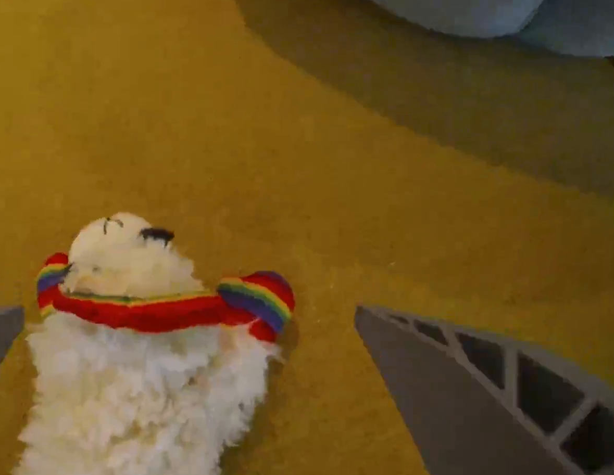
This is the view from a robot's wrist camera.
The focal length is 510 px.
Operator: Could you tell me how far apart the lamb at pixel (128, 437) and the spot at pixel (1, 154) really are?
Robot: About 21.6 centimetres
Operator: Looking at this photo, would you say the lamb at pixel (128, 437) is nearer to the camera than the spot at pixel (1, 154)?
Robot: Yes
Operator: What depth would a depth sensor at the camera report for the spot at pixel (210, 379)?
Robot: About 18.0 centimetres
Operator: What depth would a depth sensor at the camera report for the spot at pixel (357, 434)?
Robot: About 21.6 centimetres
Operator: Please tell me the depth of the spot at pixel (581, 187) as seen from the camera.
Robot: About 30.0 centimetres
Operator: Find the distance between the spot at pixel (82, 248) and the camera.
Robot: About 18.1 centimetres
